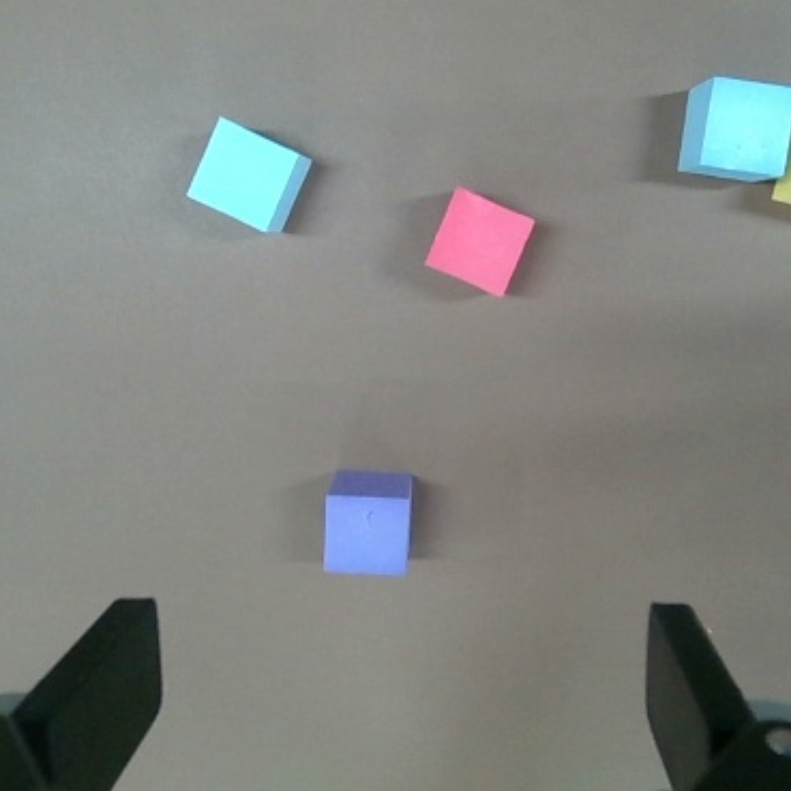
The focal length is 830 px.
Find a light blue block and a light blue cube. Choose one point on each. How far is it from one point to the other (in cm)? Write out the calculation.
Light blue block: at (249, 176), depth ~ 57.1 cm
Light blue cube: at (369, 500), depth ~ 60.2 cm
Offset in the image plane ~ 24.2 cm
Depth offset = 60.2 - 57.1 = 3.1 cm
Straight-line distance = sqrt(offset in the image plane**2 + depth offset**2) = sqrt(24.2**2 + 3.1**2) = 24.4 cm
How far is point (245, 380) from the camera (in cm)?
65.0
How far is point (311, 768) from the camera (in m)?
0.69
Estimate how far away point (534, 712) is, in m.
0.69
